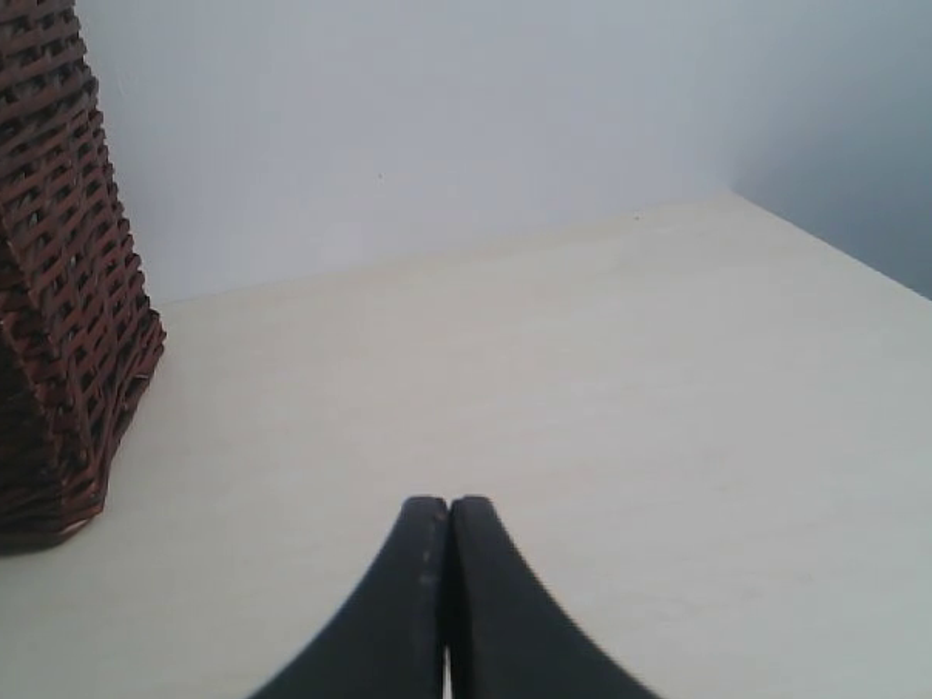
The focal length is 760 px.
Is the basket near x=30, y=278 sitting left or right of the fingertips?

left

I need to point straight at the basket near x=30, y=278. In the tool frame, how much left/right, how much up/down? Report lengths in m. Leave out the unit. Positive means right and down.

(-0.190, 0.024)

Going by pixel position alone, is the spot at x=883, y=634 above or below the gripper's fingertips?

below

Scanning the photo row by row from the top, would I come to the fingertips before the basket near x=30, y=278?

no

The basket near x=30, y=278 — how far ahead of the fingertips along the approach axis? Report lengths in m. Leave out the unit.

0.246

